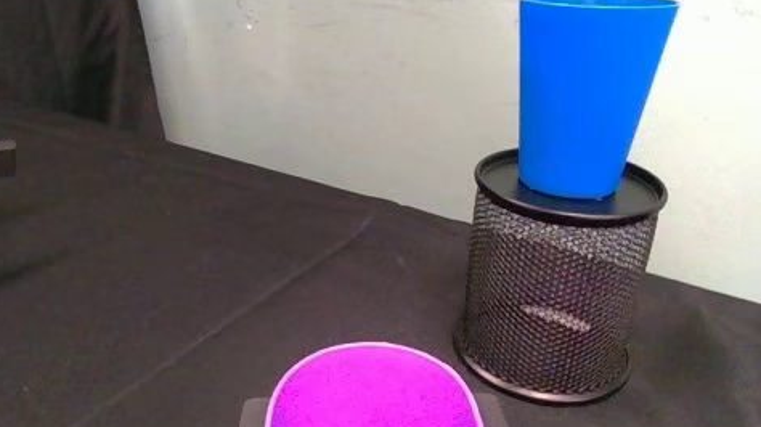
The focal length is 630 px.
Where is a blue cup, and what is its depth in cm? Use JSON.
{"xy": [590, 45], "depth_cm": 24.5}
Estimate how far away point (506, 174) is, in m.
0.31
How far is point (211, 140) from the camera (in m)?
1.04
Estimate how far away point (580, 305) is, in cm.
27.4
